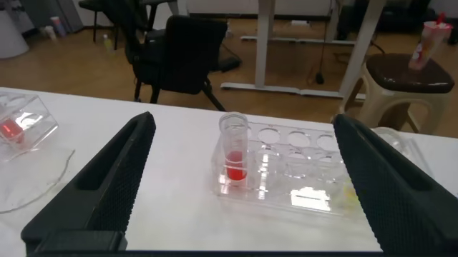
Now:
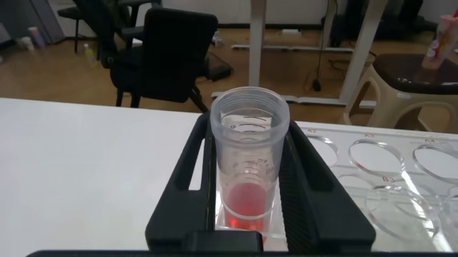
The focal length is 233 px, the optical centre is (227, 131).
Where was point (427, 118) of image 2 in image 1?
[419, 112]
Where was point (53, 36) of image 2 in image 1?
[73, 25]
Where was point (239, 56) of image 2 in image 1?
[248, 47]
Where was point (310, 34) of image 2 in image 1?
[319, 26]
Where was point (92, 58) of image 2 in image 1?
[111, 48]
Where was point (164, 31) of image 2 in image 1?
[182, 35]
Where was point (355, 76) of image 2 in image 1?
[354, 71]
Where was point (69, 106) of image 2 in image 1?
[125, 103]
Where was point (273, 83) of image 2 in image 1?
[278, 76]
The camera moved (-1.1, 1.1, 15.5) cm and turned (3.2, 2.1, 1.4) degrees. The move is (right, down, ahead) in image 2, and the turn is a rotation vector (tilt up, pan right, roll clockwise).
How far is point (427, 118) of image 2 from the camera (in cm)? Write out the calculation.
In image 1: (419, 112)
Lens distortion: small
Without the rotation = (419, 112) rotated by (-3.2, -2.1, -1.4) degrees = (404, 121)
Disparity in x = 404 - 427 = -23 px
Pixels from centre = 404 - 227 = 177 px
Depth = (focal length * move right - pixels from centre * move ahead) / disparity = (233 * (-1.1) - 177 * 15.5) / (-23) = (-256.3 - 2743.5) / (-23) = -2999.8 / (-23) = 130.4 cm
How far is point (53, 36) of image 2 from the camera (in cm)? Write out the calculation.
In image 1: (73, 25)
Lens distortion: small
Without the rotation = (73, 25) rotated by (-3.2, -2.1, -1.4) degrees = (62, 42)
Disparity in x = 62 - 53 = 9 px, too small to triangulate
Estimated depth ≈ 264.7 cm
